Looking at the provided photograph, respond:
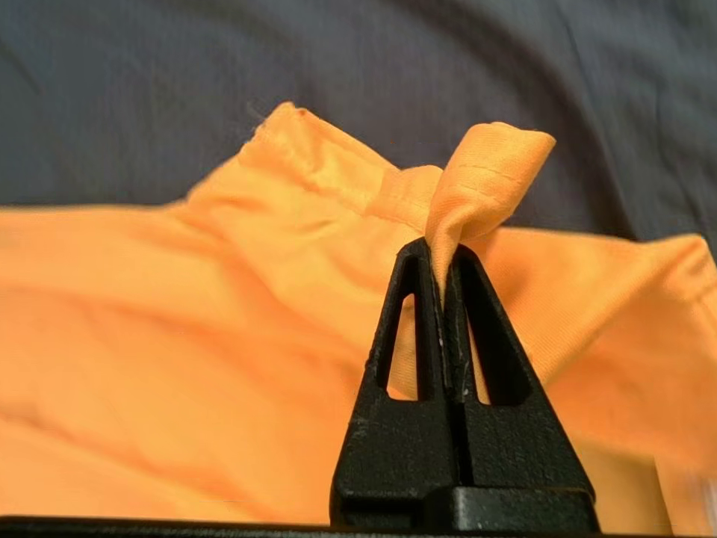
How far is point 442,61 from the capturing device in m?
0.19

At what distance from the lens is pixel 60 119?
28.6 cm

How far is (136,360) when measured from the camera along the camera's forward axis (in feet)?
0.86

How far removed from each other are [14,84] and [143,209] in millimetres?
141

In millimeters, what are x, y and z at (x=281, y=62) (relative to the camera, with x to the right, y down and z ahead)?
(-33, -90, 213)

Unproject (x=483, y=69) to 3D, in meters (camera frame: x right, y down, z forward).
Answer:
(0.047, -0.075, 0.179)

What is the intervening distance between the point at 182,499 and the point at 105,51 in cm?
23.5

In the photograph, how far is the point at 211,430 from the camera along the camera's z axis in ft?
0.79

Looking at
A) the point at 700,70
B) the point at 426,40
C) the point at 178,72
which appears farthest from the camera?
the point at 178,72

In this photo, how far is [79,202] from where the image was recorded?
27.7cm

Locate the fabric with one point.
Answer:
(487, 172)

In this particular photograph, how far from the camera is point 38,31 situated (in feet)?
0.97

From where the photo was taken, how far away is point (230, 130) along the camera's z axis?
0.23m

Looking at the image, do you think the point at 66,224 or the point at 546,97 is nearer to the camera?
the point at 546,97

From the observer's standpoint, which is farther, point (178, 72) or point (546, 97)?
point (178, 72)

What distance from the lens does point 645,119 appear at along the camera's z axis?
0.506 feet

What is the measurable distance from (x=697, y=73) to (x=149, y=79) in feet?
0.78

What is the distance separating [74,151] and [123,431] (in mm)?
156
